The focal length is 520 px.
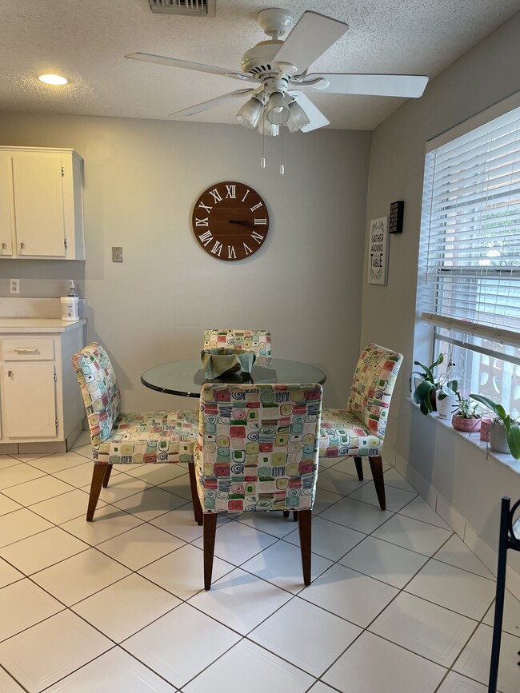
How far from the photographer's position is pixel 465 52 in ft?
8.34

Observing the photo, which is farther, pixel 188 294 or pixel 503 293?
pixel 188 294

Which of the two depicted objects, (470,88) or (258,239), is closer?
(470,88)

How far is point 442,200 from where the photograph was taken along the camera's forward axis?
9.55ft

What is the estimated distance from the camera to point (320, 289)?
13.7 feet

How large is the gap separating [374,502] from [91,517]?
5.09 ft

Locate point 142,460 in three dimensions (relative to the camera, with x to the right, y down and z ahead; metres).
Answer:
(-0.58, 0.56, 2.57)

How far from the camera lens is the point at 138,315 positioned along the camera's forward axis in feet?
13.2

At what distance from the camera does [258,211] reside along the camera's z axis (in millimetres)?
3986

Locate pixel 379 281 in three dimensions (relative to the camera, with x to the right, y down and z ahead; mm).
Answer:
(869, -471, 3766)

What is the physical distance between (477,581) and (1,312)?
3.55 meters

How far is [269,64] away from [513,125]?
110cm

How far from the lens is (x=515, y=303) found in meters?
2.28

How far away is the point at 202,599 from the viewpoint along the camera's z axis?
2078 mm

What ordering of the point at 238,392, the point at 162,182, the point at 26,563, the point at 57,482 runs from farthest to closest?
1. the point at 162,182
2. the point at 57,482
3. the point at 26,563
4. the point at 238,392

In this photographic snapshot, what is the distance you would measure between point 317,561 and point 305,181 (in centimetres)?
282

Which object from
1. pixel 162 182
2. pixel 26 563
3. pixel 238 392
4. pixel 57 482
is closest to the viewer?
pixel 238 392

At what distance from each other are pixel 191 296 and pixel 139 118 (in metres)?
1.36

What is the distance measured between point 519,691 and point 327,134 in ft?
11.9

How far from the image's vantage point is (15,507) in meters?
2.83

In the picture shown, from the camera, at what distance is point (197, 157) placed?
12.8ft

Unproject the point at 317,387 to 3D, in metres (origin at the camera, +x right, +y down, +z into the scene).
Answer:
(0.22, 0.16, 1.99)

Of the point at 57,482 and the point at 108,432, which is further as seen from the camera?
the point at 57,482
